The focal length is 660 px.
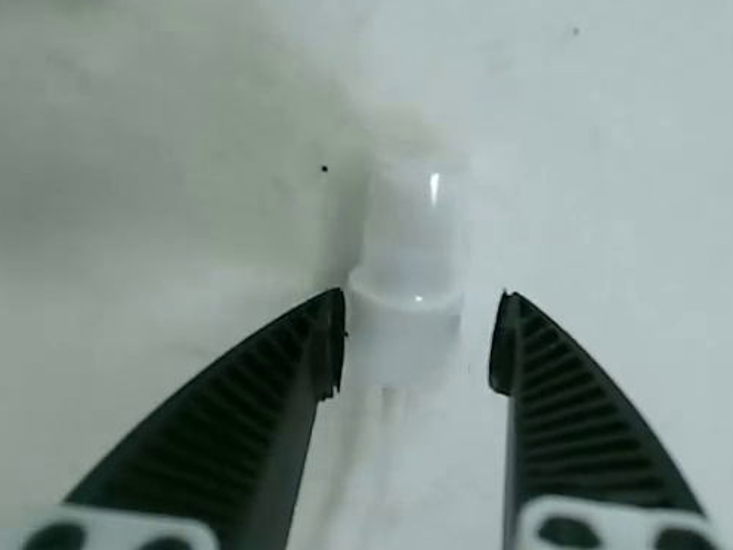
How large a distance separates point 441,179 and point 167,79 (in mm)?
55

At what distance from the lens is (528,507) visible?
0.266 feet

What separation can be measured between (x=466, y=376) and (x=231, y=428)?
0.065 meters

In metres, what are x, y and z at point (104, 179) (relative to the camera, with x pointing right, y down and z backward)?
(-0.052, -0.019, -0.132)

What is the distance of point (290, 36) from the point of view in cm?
12.1

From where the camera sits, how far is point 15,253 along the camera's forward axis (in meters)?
0.139

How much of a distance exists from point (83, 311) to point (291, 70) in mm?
68

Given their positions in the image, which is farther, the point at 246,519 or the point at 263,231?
the point at 263,231

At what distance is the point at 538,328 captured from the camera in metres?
0.120

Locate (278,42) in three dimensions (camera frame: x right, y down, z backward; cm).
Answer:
(-1.6, -4.3, -12.1)

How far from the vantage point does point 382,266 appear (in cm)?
13.3

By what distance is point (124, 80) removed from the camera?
125mm

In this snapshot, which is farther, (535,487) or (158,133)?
(158,133)

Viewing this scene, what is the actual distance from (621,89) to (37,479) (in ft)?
0.508

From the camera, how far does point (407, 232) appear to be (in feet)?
0.432

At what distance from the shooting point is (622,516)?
7.8cm

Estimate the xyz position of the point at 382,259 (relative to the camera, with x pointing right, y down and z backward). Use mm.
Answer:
(3, -3, -133)

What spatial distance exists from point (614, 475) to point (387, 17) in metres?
0.084

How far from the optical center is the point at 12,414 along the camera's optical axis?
15.4 centimetres

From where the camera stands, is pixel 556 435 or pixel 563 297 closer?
pixel 556 435

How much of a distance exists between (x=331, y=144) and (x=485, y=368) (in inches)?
2.37
